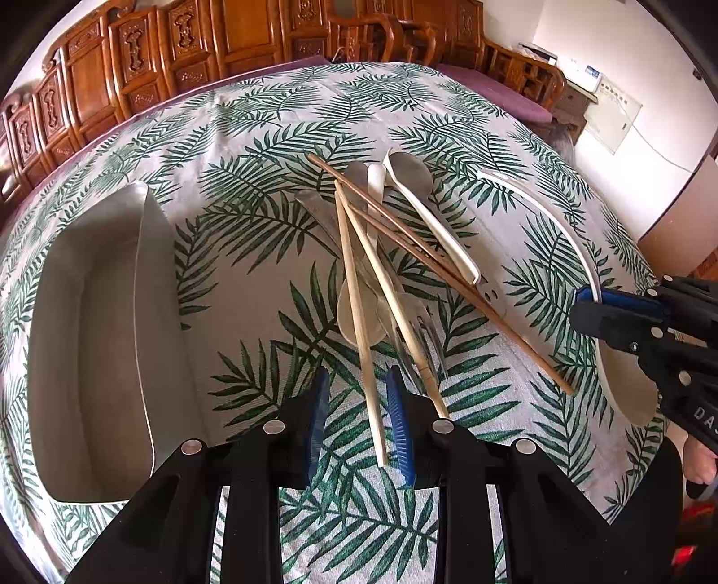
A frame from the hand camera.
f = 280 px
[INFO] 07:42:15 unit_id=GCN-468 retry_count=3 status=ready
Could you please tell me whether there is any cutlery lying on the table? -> Yes, there is.
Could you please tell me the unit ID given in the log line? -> The unit ID is GCN-468.
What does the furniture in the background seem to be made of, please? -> Wood
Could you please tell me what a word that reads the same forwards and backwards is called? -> A palindrome
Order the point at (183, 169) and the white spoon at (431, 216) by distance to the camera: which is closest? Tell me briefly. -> The white spoon at (431, 216) is in front.
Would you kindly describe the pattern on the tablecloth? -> Green palm-like leaves on white
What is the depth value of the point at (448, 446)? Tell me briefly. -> About 2.7 inches.
